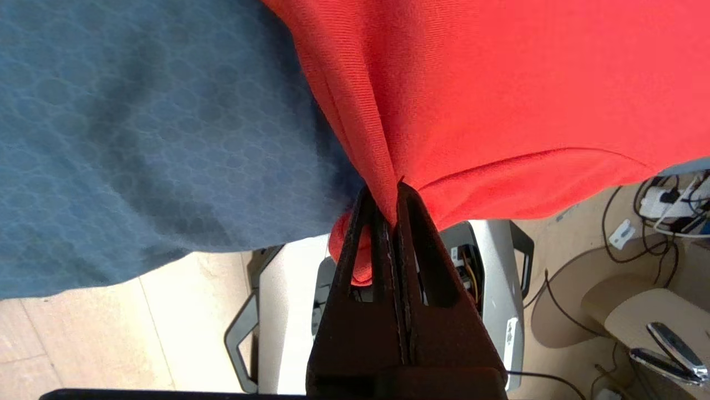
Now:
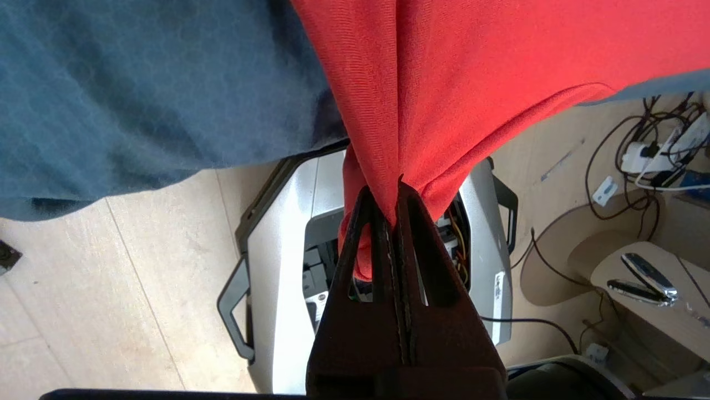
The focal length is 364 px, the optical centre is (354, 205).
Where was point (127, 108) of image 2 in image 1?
[163, 210]
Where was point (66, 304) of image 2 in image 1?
[73, 323]
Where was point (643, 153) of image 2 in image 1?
[663, 198]
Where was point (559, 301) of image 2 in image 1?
[571, 344]
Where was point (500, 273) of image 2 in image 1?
[513, 319]
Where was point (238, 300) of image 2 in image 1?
[245, 334]
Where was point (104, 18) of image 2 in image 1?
[151, 135]
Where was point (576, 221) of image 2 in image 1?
[590, 263]
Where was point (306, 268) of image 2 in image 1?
[316, 305]
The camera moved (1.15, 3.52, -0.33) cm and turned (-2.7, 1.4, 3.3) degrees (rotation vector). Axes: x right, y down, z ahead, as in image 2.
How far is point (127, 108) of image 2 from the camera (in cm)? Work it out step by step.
In image 1: (163, 210)
Lens distortion: small
With the camera's turn undone = (163, 210) rotated by (2.7, -1.4, -3.3) degrees = (152, 204)
Disparity in y = 204 − 108 = 96 px
Pixels from centre = 204 − 205 = -1 px
Depth = (focal length × move down − pixels from centre × move ahead) / disparity = (364 × 3.52 − (-1) × (-0.33)) / 96 = (1281.28 − 0.33) / 96 = 1280.95 / 96 = 13.3 cm
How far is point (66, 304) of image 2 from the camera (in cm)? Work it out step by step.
In image 1: (73, 323)
Lens distortion: small
With the camera's turn undone = (73, 323) rotated by (2.7, -1.4, -3.3) degrees = (70, 323)
Disparity in y = 323 − 304 = 19 px
Pixels from centre = 323 − 205 = 118 px
Depth = (focal length × move down − pixels from centre × move ahead) / disparity = (364 × 3.52 − 118 × (-0.33)) / 19 = (1281.28 − (-38.94)) / 19 = 1320.22 / 19 = 69.5 cm
